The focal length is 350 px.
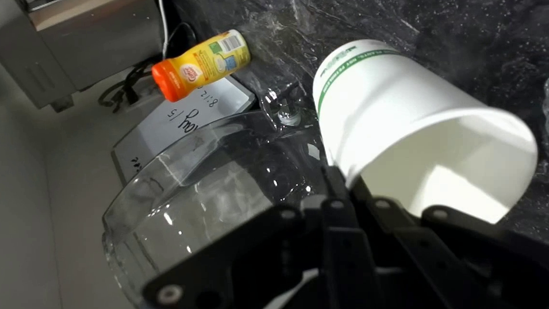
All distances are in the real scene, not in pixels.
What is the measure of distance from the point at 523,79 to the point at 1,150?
0.91 m

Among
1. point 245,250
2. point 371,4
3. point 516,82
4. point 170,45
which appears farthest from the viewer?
point 170,45

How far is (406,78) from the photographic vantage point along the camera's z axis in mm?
152

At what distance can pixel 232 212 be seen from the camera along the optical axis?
476mm

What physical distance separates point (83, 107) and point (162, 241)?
91.1cm

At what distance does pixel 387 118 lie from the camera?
13.7cm

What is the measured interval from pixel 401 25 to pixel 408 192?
0.569ft

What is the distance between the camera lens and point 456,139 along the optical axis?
0.600ft

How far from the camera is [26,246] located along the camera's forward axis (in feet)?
2.13

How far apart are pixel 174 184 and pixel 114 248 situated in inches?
4.42

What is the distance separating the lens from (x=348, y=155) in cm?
15.0

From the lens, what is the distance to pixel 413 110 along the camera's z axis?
5.22 inches

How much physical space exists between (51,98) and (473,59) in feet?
3.54

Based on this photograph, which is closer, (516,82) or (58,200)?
(516,82)

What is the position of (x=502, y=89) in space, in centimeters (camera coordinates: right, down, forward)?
(16.6, -4.7, 25.7)

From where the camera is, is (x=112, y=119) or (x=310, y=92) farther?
(x=112, y=119)

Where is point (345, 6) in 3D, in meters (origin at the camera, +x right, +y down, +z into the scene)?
(0.072, -0.150, 0.355)

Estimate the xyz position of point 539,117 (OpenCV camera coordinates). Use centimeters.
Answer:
(18.3, -2.6, 24.4)

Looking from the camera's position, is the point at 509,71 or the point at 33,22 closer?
the point at 509,71

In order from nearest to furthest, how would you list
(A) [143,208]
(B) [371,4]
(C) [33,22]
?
(B) [371,4]
(A) [143,208]
(C) [33,22]

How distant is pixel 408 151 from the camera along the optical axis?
0.20 meters

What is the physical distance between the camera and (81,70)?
984mm

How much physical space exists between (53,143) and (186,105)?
50.7 centimetres
